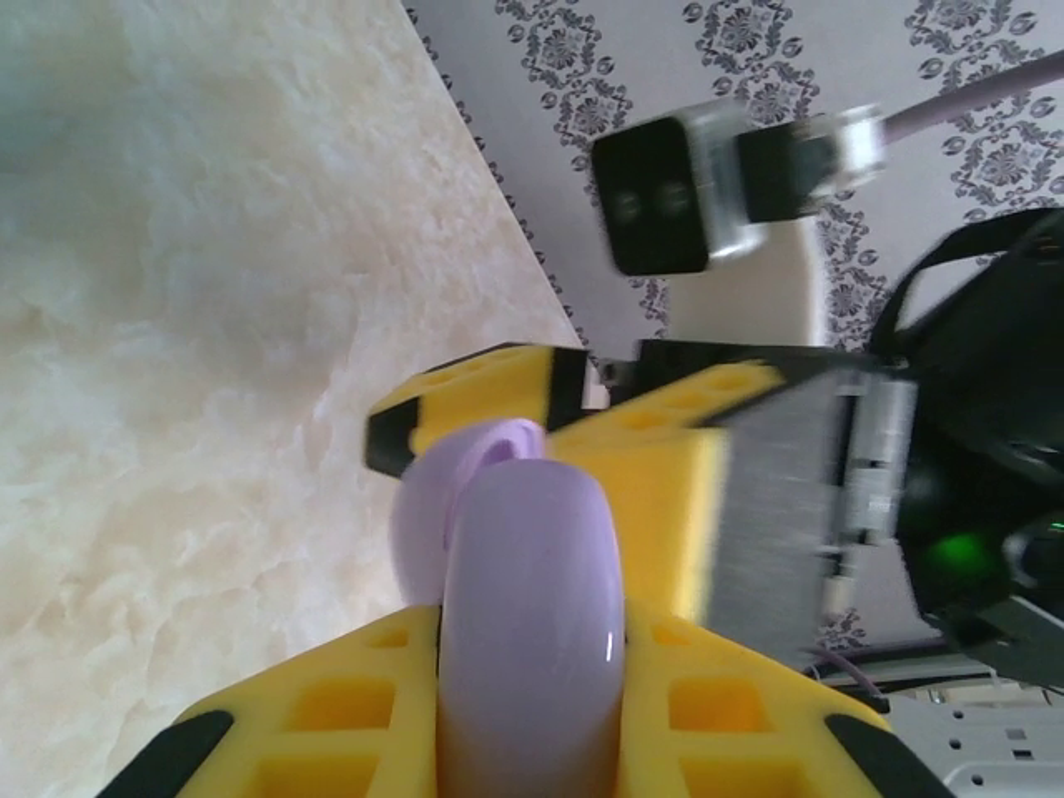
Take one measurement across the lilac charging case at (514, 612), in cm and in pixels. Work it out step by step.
Physical span ≈ 1.9 cm
Endpoints: (440, 621), (622, 600)
Span in the image = sqrt((622 - 440)^2 + (621 - 600)^2) = 183 px
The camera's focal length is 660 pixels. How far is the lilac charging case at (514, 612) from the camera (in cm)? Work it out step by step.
Depth = focal length * physical span / span in the image = 660 * 1.9 / 183 = 6.9 cm
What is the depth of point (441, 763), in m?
0.07
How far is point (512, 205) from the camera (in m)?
0.62
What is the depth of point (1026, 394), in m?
0.18
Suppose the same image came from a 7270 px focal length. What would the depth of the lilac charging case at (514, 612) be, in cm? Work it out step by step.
Depth = focal length * physical span / span in the image = 7270 * 1.9 / 183 = 75.5 cm
